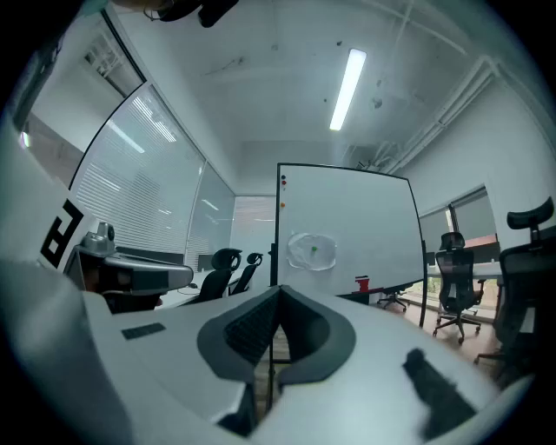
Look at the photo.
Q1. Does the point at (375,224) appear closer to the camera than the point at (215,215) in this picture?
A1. Yes

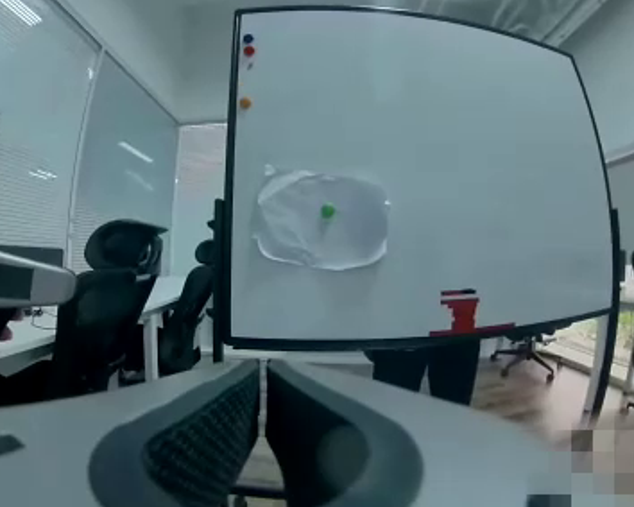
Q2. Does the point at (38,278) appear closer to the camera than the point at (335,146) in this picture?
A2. Yes

